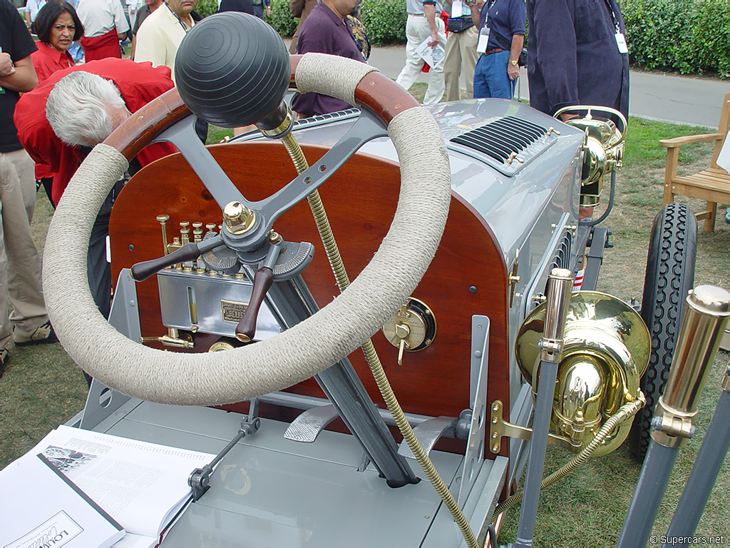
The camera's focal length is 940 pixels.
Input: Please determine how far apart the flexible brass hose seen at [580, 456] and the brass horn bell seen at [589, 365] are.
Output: About 0.17 m.
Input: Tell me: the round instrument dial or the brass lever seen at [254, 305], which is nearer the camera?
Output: The brass lever.
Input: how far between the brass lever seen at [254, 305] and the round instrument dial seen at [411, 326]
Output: About 0.51 m.
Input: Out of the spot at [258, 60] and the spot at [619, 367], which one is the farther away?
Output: The spot at [619, 367].
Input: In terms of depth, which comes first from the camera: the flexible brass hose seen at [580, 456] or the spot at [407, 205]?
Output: The spot at [407, 205].
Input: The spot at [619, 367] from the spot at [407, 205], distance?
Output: About 0.60 m.
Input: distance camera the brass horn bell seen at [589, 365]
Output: About 1.50 m.
